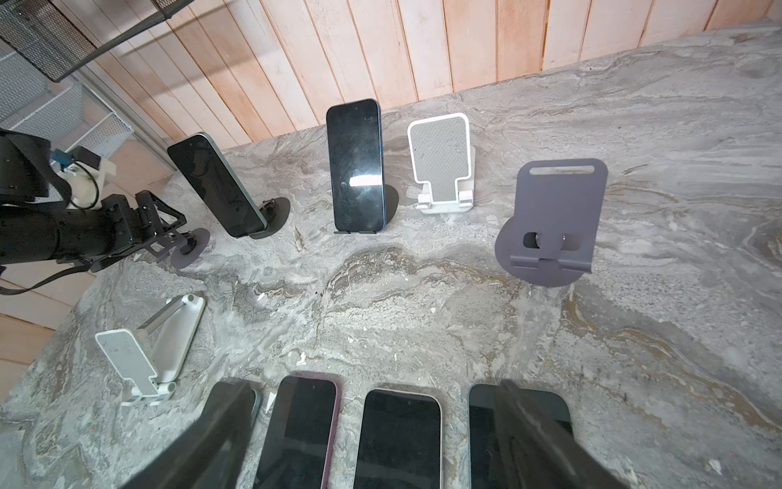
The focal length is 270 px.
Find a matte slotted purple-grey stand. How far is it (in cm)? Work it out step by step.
Location: (544, 245)
Endpoints: (538, 284), (559, 160)
Apparent size = sqrt((559 - 538)^2 + (284 - 160)^2) = 126 px
Actual size ≈ 11.3 cm
Distance from the camera = focal length * actual size / apparent size = 270 * 11.3 / 126 = 24.2 cm
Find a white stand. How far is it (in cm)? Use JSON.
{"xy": [150, 369], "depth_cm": 32.8}
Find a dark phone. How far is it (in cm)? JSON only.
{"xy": [302, 423], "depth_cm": 26.0}
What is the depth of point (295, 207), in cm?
46.3
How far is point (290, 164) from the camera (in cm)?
54.8
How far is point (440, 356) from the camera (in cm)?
25.8
